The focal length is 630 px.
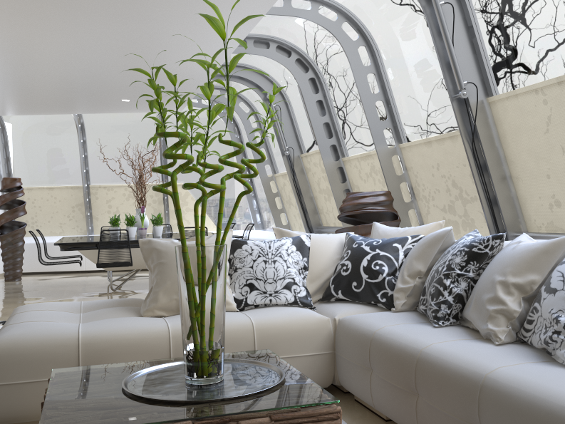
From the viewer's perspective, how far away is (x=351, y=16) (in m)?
6.41

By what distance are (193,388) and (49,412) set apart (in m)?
0.51

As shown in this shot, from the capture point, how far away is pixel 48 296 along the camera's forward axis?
878 cm

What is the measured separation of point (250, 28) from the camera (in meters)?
6.22

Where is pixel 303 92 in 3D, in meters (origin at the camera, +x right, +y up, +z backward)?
(0.26, 1.50, -7.93)

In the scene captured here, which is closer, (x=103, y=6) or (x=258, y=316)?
(x=258, y=316)

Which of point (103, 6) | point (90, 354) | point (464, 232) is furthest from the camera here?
point (464, 232)

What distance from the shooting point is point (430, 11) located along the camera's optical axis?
500 centimetres

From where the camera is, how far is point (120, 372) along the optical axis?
2.60m

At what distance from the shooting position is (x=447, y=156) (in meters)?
5.80

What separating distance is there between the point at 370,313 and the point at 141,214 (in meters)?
6.87

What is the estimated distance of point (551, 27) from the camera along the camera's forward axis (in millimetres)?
4256

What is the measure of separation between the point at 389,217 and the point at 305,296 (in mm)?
2331

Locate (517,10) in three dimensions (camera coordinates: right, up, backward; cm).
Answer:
(168, 144, -449)

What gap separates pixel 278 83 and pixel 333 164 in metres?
1.91

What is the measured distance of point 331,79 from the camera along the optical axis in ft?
25.4

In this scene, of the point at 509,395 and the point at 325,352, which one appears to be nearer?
the point at 509,395

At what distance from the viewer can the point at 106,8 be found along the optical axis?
18.0ft

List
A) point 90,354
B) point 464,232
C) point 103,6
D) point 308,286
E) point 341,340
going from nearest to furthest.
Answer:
point 90,354 < point 341,340 < point 308,286 < point 103,6 < point 464,232

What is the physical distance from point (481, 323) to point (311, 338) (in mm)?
1069

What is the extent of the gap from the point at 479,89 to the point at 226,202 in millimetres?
8301

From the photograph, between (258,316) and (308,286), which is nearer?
(258,316)

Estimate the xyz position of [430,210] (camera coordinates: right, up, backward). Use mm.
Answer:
(1498, 16, -6413)
